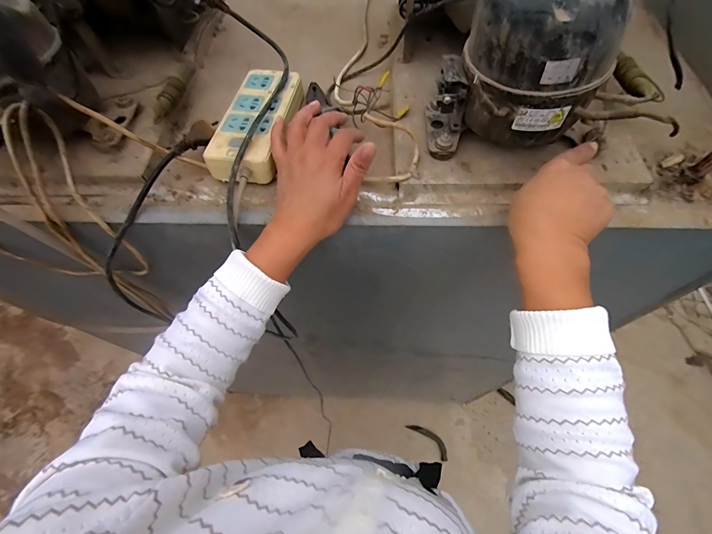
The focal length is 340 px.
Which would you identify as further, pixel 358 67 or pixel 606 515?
pixel 358 67

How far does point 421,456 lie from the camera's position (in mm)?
1586

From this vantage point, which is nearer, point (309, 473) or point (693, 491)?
point (309, 473)

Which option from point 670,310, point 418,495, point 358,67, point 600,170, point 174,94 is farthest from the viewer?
point 670,310

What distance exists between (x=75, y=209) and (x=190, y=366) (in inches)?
10.18

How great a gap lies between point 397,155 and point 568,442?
0.335 metres

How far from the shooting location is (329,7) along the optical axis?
61.0 centimetres

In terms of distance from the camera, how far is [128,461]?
0.250m

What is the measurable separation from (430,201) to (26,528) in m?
0.400

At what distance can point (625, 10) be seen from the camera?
0.278 m

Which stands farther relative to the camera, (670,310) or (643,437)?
(670,310)

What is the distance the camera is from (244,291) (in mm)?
347

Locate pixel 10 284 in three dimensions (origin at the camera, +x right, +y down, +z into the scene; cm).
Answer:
(-57.5, 2.9, 56.8)

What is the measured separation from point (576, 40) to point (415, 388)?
1684 millimetres

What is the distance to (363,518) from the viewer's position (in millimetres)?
250

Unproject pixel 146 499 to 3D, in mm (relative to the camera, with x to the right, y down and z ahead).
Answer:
(-134, 149, 218)

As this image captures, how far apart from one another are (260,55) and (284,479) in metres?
0.646

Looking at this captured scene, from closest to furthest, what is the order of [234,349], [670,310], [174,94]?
[234,349]
[174,94]
[670,310]

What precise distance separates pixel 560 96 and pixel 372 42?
36.1cm

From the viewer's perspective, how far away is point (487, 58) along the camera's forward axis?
1.025 feet

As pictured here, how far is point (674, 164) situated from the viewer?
0.396 m

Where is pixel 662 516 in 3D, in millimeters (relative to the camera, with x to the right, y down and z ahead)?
(1322, 1078, 1465)

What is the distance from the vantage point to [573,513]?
237 mm
